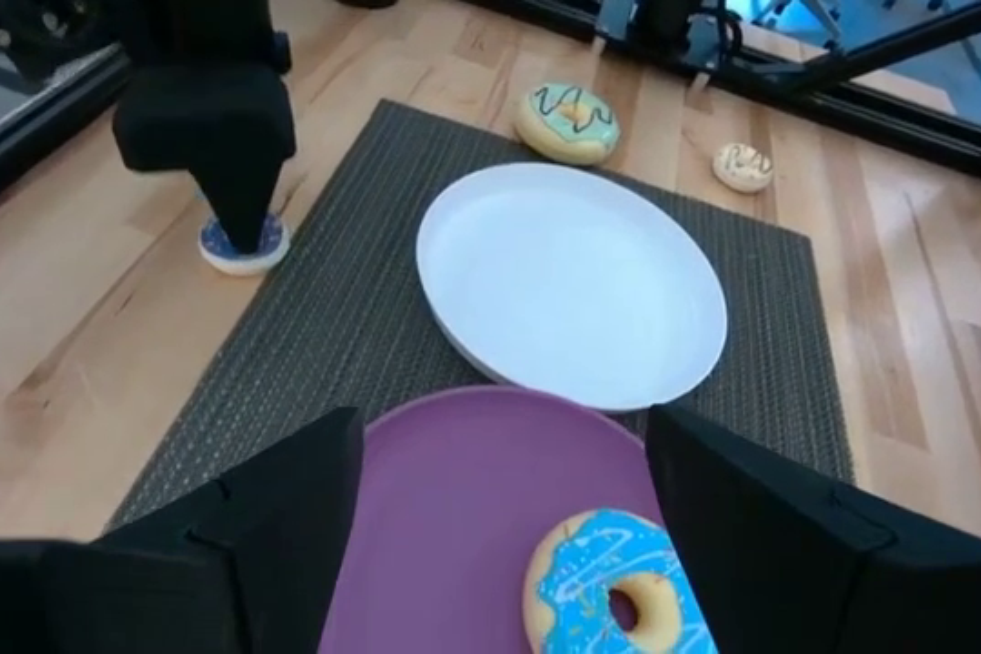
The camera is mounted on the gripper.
To grab the blue sprinkled donut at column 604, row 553, should the gripper head right or left in the camera's view? Right.
Measuring the gap starting at the gripper and ending at the blue sprinkled donut, which direction would the ruler point, from the camera's view, left or right? Right.
